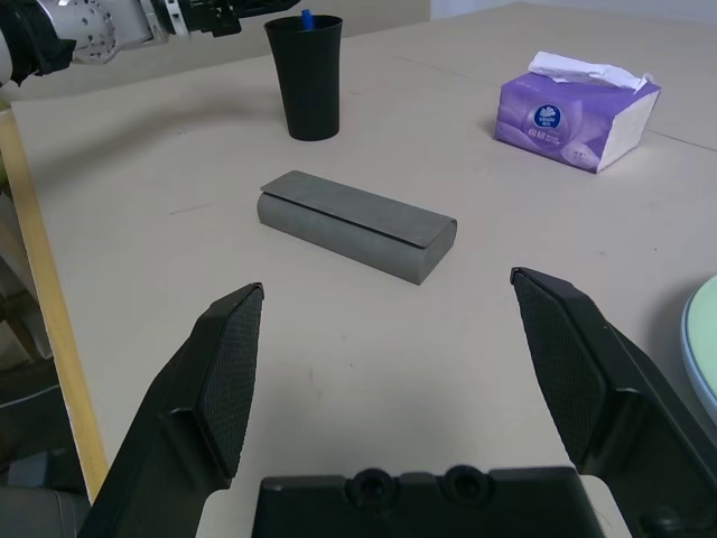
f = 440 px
> Let me know whether the tissue box near (584, 126) exceeds 20 centimetres in width. True or false?
False
> Along whichever side is longest, how long is the tissue box near (584, 126)?
14 centimetres or so.
> For this image, determine the depth of the tissue box near (584, 126).
Maybe 41 centimetres.
